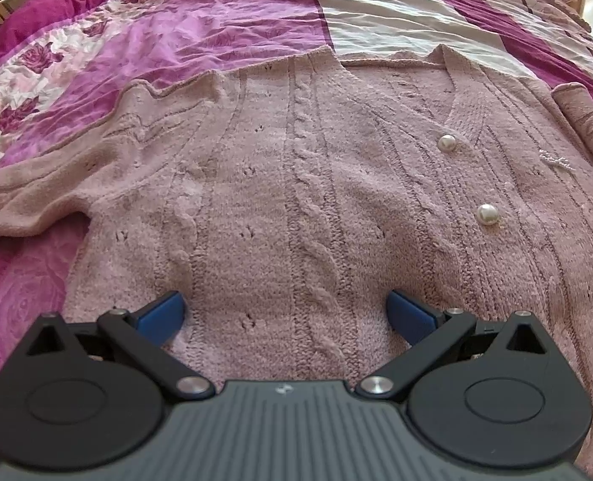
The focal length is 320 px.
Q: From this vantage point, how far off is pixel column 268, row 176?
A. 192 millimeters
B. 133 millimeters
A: A.
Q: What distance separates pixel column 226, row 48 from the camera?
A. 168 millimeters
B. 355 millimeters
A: B.
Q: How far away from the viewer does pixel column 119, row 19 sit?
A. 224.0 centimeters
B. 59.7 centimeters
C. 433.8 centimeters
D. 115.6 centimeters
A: B.
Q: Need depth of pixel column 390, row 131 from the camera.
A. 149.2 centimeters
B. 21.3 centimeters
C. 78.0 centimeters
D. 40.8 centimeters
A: B.
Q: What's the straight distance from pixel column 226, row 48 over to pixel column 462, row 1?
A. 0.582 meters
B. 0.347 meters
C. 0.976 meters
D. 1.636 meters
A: A.
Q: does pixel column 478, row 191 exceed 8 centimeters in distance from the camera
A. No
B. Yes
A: B.
